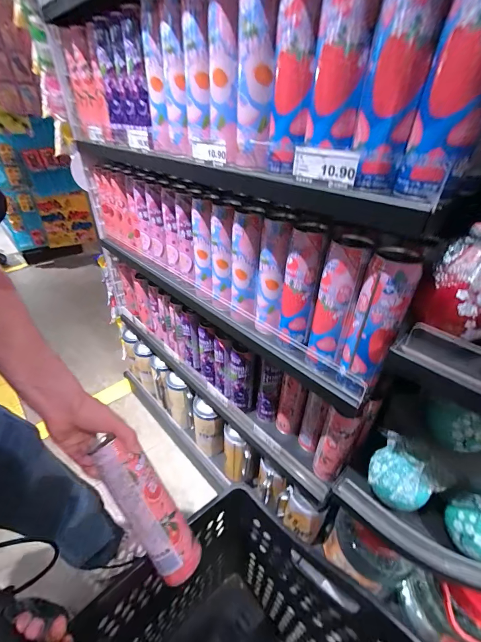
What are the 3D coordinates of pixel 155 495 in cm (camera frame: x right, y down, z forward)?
(-12.3, 25.1, 41.7)

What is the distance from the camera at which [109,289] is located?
122.9 cm

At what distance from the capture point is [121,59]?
632 millimetres

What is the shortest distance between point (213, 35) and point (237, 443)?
35.61 inches

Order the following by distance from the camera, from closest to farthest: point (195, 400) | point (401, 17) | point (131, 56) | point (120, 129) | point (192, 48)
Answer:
point (401, 17)
point (192, 48)
point (131, 56)
point (120, 129)
point (195, 400)

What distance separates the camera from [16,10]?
0.77 m

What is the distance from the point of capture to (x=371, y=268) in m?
0.38

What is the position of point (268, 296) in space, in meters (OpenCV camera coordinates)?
(0.055, -0.047, 0.563)

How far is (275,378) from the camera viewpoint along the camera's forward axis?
71.7 centimetres

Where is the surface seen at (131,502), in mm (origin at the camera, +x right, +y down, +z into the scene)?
(-150, 250, 399)

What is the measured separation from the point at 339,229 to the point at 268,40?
26.2 cm

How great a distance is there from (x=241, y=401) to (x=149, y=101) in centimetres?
73.6

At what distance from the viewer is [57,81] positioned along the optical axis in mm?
839

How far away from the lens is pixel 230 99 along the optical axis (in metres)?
0.45

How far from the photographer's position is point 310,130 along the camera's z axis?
1.198 feet

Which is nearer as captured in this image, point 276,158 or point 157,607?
point 276,158

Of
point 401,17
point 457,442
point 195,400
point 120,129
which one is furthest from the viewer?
point 195,400

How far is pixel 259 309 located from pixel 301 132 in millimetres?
306

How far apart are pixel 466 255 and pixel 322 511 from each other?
25.67 inches

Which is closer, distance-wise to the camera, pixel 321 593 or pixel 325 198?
pixel 325 198

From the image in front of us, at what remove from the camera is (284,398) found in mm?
718

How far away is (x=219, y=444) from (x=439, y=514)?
640 millimetres

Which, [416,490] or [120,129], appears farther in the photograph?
[120,129]
